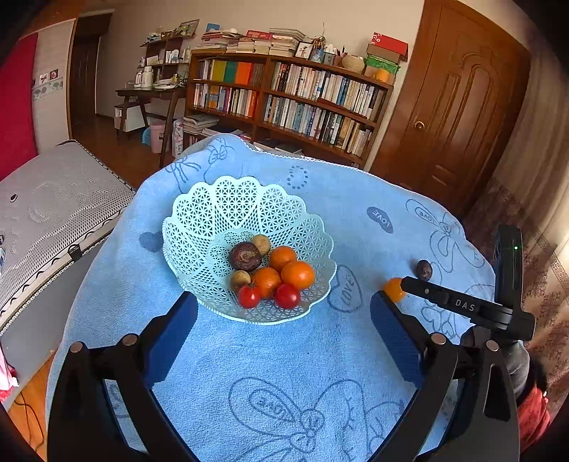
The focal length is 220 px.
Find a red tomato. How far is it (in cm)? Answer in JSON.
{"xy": [287, 295], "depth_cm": 23.0}
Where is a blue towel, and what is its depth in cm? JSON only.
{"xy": [315, 387], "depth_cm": 19.2}
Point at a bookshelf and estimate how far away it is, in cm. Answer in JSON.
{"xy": [261, 129], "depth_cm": 151.1}
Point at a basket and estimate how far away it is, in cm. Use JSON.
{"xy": [220, 215], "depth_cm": 31.6}
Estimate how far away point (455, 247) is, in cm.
44.9
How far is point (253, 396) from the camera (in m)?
0.174
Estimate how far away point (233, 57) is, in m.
1.297
